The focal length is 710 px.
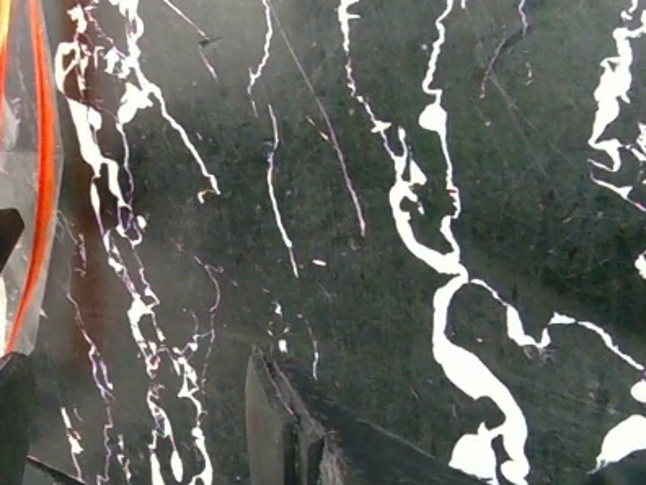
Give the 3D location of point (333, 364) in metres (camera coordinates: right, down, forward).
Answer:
(0.003, 0.040, 0.232)

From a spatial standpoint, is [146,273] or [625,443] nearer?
[625,443]

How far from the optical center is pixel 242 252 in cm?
23.9

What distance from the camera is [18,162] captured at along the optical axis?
29.7 centimetres

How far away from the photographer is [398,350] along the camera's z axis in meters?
0.217

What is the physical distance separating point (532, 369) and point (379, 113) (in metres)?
0.078

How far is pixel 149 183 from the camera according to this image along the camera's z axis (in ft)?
0.838

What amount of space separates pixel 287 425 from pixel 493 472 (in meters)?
0.128

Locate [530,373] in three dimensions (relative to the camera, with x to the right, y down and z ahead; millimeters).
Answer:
(52, 34, 196)

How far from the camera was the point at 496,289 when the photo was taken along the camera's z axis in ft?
0.637

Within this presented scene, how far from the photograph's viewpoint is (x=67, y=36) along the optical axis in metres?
0.256

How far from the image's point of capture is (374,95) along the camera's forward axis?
0.197 m

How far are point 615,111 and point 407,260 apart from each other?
6.3 cm

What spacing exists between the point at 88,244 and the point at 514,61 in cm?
18.4

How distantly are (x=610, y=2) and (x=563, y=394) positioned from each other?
0.305 feet

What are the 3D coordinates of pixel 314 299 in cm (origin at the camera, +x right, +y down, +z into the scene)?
(-0.4, 1.8, 22.9)

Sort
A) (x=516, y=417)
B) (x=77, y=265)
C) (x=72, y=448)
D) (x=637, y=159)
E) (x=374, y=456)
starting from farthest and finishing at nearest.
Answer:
(x=72, y=448), (x=77, y=265), (x=516, y=417), (x=637, y=159), (x=374, y=456)

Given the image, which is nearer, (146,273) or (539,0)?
(539,0)

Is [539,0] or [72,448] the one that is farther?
[72,448]

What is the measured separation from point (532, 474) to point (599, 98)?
10.0 cm

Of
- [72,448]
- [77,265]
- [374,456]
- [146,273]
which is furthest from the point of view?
[72,448]

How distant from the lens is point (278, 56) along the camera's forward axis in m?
0.210

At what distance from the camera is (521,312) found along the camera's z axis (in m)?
0.192
